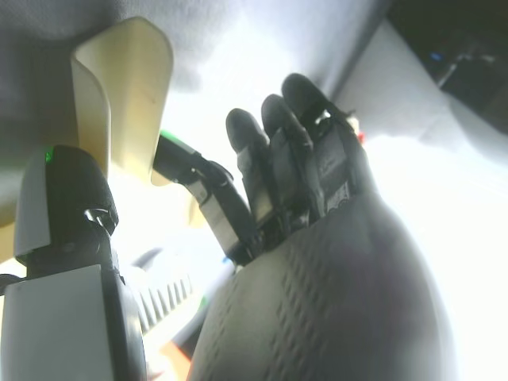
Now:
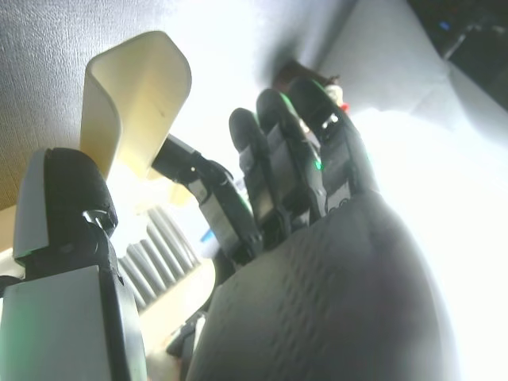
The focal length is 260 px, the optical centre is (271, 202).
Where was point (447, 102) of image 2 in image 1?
[449, 129]
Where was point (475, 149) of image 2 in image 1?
[477, 168]
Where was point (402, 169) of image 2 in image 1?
[413, 188]
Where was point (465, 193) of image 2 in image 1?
[472, 208]
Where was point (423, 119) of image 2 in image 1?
[429, 143]
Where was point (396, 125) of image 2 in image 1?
[405, 149]
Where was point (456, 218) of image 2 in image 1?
[466, 232]
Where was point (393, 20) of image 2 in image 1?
[398, 61]
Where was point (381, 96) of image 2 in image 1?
[390, 125]
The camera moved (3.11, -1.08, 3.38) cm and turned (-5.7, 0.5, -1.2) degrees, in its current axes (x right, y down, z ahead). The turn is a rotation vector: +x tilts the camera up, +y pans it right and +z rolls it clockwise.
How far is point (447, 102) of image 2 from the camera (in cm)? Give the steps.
Same point in image 1: (449, 129)
Lens distortion: small
Without the rotation = (449, 129) rotated by (5.7, -0.5, 1.2) degrees = (453, 105)
Disparity in x = 453 - 447 = 6 px, too small to triangulate
Depth by eye ≈ 28.9 cm
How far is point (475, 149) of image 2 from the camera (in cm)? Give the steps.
Same point in image 1: (477, 168)
Lens distortion: small
Without the rotation = (477, 168) rotated by (5.7, -0.5, 1.2) degrees = (478, 146)
Disparity in x = 478 - 475 = 3 px, too small to triangulate
Depth by eye ≈ 29.6 cm
